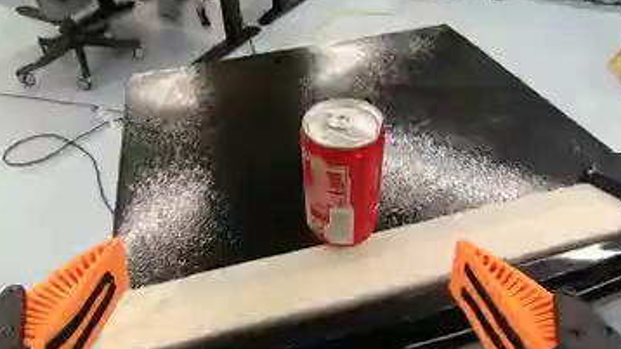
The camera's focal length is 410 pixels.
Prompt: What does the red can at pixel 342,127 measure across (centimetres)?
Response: 5.2 centimetres

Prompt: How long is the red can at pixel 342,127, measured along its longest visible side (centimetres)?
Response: 11.0 centimetres

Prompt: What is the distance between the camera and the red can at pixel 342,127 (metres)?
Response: 0.276 metres

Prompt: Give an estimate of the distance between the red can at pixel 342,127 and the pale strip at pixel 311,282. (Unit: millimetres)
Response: 118 millimetres

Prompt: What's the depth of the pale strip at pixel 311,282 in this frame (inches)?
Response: 12.2 inches

